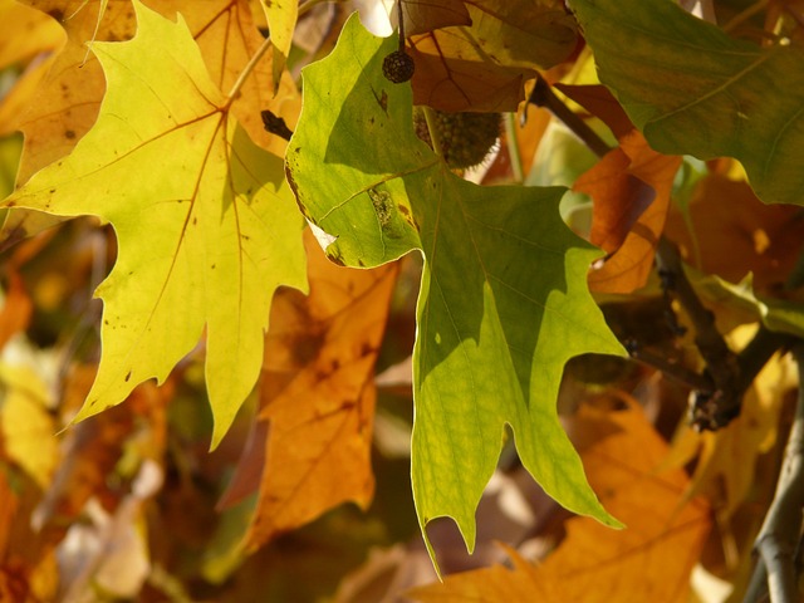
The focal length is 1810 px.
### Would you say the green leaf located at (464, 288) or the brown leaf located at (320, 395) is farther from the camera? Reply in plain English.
Of the green leaf located at (464, 288) and the brown leaf located at (320, 395), the more remote from the camera is the brown leaf.

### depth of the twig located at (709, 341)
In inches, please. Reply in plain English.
The camera sees the twig located at (709, 341) at a depth of 23.1 in.

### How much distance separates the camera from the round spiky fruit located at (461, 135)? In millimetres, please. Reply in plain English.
The round spiky fruit located at (461, 135) is at a depth of 568 mm.

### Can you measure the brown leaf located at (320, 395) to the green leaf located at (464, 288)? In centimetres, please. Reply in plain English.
The segment joining the brown leaf located at (320, 395) and the green leaf located at (464, 288) has a length of 17.0 cm.

